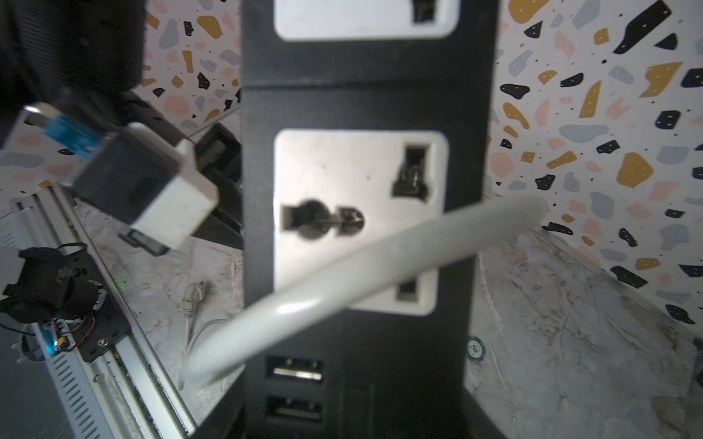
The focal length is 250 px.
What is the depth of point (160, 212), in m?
0.103
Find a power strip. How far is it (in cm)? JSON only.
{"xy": [340, 168], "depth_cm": 5.0}
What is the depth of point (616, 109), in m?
0.397
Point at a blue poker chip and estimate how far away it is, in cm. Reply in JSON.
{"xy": [477, 354], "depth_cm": 44.4}
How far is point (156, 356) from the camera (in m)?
0.427
